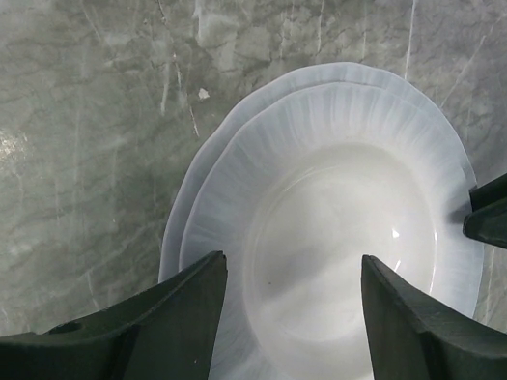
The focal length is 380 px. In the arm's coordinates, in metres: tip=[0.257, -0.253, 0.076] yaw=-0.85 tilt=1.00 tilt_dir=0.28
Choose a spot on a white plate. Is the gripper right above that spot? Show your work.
White plate: pixel (344, 171)
Where the gripper would land: (253, 253)
Gap right in the image ≈ 0.052 m
Gap up in the image ≈ 0.042 m
Image right, in the arm's axes = (cos(yaw), sin(yaw)) = (cos(-0.85), sin(-0.85)) = (0.660, -0.751)
Image up, in the arm's axes = (-sin(yaw), cos(yaw)) = (0.751, 0.660)
Move = gap right · image right + gap up · image up = 0.052 · (0.660, -0.751) + 0.042 · (0.751, 0.660) = (0.066, -0.011) m
New position = tip + move = (0.257, -0.253) + (0.066, -0.011) = (0.323, -0.264) m
Length of the move = √(0.066² + (-0.011)²) = 0.067 m
Lined up (within 0.02 m)? 0.067 ≥ 0.02, so no
